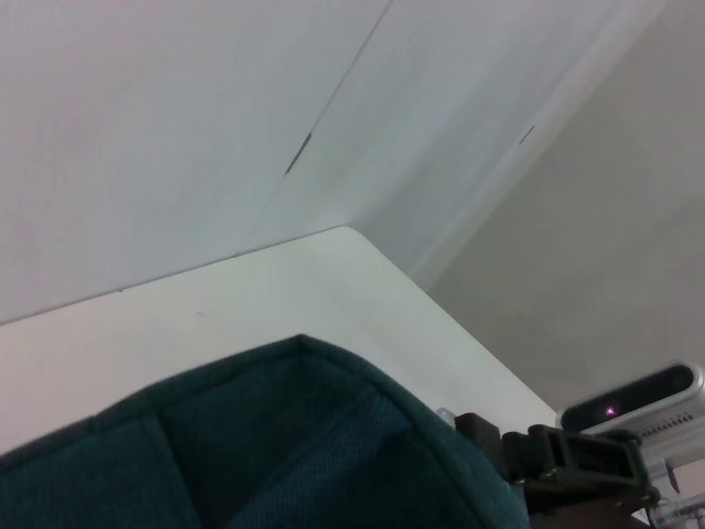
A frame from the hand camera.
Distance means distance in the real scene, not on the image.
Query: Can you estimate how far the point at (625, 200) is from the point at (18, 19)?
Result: 58.7 inches
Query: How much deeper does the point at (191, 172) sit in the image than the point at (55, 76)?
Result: 6.0 inches
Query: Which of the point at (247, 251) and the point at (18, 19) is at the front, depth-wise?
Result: The point at (18, 19)
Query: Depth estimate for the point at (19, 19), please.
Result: 11.4 inches
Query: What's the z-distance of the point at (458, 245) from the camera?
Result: 65.0 inches
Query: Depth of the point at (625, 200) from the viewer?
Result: 61.2 inches
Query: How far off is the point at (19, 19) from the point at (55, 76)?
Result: 1.6 inches
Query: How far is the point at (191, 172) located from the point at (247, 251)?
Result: 7.7 inches
